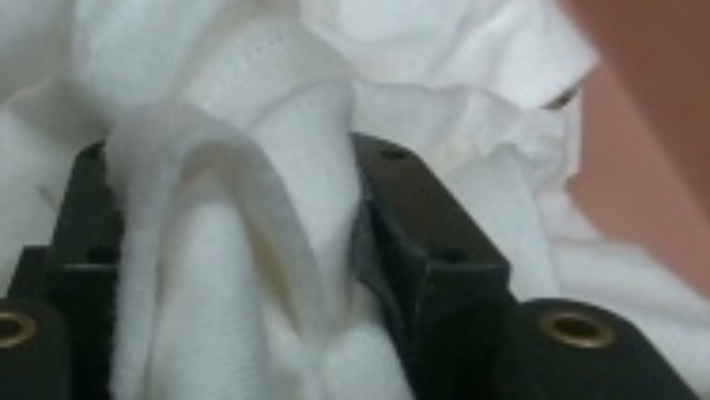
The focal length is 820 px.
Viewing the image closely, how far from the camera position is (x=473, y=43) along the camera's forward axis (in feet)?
0.540

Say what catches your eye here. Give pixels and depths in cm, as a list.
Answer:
- cloth (228, 216): 8.6 cm

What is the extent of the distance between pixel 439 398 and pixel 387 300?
12mm

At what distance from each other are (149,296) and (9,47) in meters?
0.057

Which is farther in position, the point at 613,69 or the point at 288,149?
the point at 613,69

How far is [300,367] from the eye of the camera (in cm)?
8.4

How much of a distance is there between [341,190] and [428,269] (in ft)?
0.064

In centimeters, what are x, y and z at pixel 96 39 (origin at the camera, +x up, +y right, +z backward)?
(2.1, -3.4, -10.4)

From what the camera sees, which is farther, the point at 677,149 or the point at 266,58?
the point at 677,149

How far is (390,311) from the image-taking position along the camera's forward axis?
92 mm

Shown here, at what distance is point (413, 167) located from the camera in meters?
0.106

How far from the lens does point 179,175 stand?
0.283ft

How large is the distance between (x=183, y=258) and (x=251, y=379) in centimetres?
1.4

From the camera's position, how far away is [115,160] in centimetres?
9.3

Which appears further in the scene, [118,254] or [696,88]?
[696,88]

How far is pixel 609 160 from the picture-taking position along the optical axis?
207 mm

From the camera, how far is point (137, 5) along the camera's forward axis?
10.6 cm

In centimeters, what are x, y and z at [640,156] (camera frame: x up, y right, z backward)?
(1.0, 6.4, -20.9)
